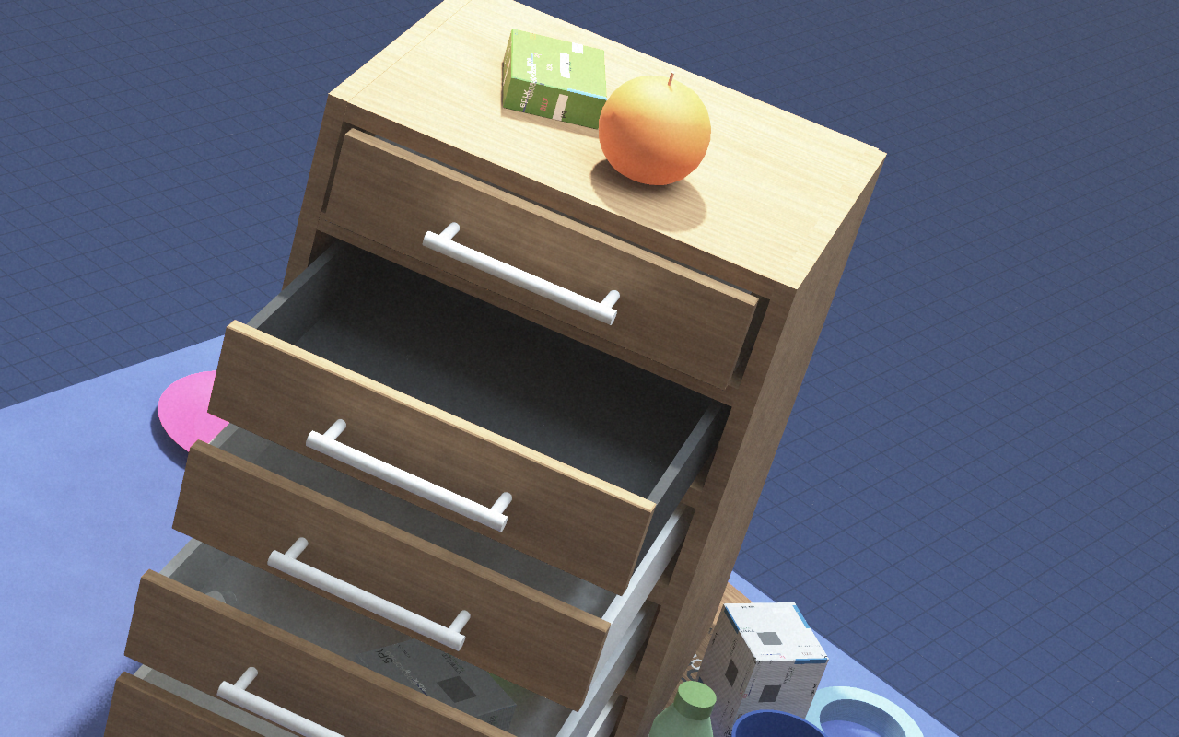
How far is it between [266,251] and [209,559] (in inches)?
94.43

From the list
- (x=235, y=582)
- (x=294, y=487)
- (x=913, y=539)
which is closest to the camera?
(x=294, y=487)

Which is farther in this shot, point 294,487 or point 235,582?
point 235,582

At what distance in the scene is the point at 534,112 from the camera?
1.901 meters

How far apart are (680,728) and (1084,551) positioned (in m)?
2.337

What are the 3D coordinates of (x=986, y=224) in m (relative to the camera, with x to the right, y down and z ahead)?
(0.782, -0.284, 5.090)

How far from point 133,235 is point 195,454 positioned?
2477mm

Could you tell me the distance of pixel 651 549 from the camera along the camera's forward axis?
6.100 feet

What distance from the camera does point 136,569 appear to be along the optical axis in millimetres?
2104

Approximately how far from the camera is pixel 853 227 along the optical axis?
1.992 m

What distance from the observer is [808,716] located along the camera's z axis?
84.20 inches

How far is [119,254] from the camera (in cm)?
415.0

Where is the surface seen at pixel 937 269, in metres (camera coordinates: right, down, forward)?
(0.654, -0.186, 4.870)

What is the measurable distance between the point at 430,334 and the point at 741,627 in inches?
13.53

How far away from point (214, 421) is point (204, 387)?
0.042 metres

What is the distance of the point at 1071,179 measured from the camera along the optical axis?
5376 millimetres

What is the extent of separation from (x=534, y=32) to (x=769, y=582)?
77.15 inches

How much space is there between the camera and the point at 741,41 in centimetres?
551.5

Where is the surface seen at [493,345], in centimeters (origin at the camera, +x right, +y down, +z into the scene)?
(-7.3, -1.7, 196.9)

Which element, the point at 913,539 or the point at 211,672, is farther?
the point at 913,539

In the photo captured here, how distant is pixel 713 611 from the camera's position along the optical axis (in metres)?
2.208

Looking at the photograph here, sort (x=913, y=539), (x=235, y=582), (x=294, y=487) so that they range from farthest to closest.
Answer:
(x=913, y=539)
(x=235, y=582)
(x=294, y=487)
